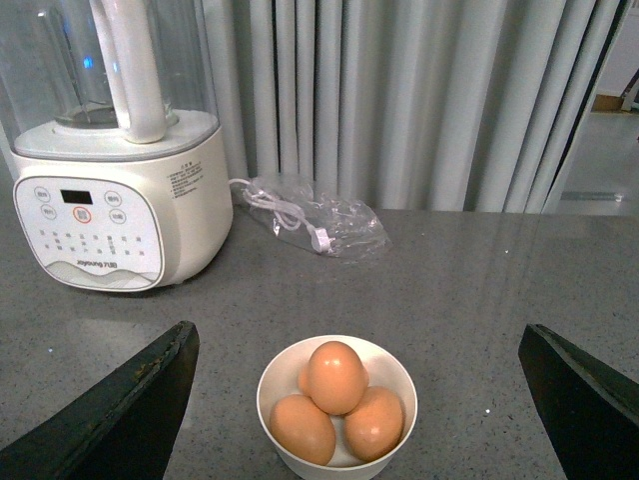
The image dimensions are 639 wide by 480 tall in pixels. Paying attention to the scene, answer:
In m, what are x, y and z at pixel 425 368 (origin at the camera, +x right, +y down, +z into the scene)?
(0.099, 0.116, 0.374)

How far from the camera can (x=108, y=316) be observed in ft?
1.406

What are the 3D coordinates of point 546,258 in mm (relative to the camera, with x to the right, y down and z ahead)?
(315, 19, 550)

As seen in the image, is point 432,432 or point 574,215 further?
point 574,215

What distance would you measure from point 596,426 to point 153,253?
40.1 centimetres

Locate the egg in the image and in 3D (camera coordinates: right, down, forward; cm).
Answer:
[336, 375], at (1.1, 9.0, 27.5)

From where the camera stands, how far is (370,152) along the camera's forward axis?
658 mm

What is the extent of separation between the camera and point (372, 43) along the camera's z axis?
0.556m

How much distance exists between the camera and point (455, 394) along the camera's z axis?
348mm

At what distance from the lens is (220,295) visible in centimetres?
46.4

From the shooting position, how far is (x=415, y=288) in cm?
48.4

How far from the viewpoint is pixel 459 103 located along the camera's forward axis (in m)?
0.598

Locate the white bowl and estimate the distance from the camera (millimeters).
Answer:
(384, 358), 327 millimeters

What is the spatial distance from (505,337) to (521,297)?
0.083 m

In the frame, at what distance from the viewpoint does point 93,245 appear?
0.405 meters

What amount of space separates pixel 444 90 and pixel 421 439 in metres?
0.498

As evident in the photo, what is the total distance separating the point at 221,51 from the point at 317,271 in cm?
32.6

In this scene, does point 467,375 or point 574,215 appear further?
point 574,215
